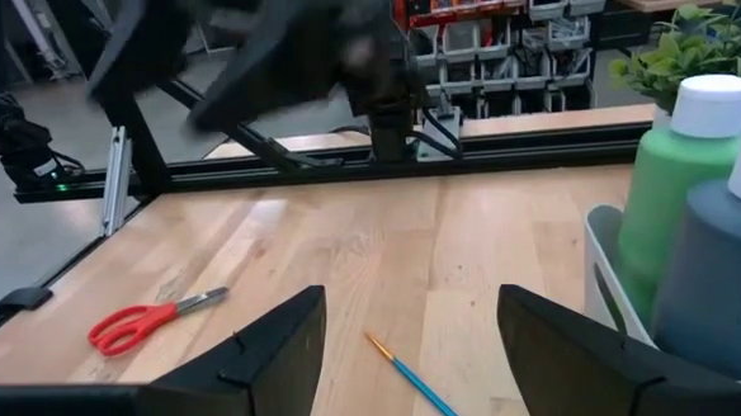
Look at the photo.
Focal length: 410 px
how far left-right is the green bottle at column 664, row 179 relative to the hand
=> Something like 13 centimetres right.
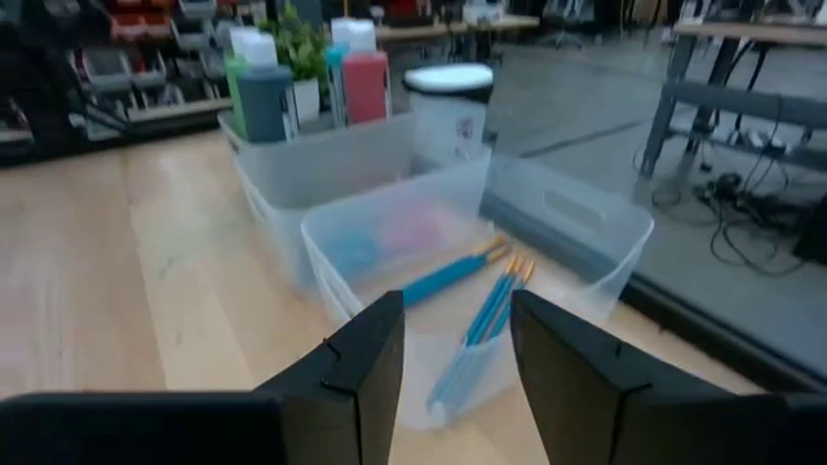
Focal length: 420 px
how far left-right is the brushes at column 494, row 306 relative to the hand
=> Something like 5 centimetres right.
